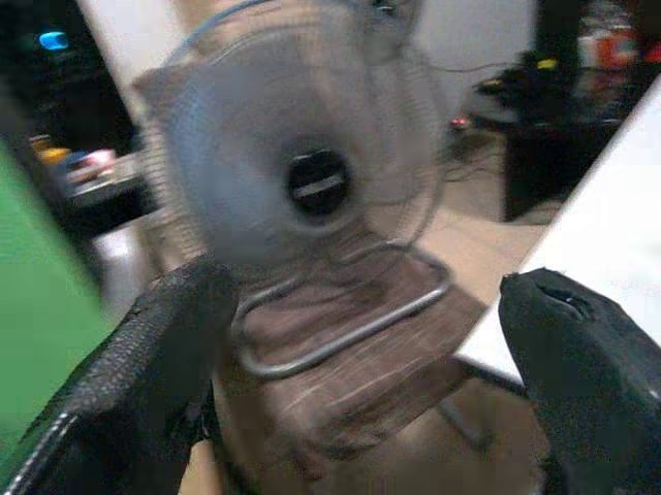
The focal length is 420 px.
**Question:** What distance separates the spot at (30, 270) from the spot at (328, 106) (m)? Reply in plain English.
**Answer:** Straight-line distance, the spot at (30, 270) to the spot at (328, 106): 0.419 m.

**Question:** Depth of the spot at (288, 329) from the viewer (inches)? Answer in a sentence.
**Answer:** Looking through the camera, the spot at (288, 329) is about 29.0 in away.

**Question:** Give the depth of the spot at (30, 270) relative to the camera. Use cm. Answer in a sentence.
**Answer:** The depth of the spot at (30, 270) is 23.4 cm.

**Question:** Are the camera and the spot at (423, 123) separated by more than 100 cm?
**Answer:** No

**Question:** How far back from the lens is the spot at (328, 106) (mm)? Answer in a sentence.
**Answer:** The range from the camera to the spot at (328, 106) is 563 mm.

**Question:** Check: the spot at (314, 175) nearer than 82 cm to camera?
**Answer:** Yes

